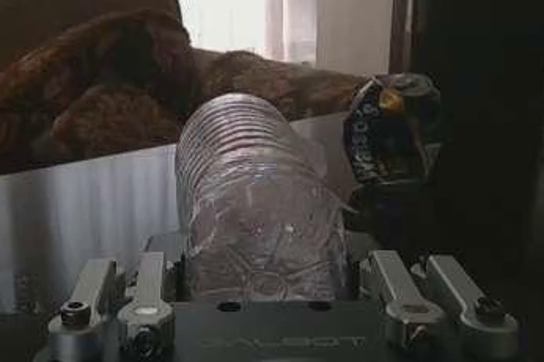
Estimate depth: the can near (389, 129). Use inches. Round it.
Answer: 21 in
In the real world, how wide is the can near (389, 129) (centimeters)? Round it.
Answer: 9 cm
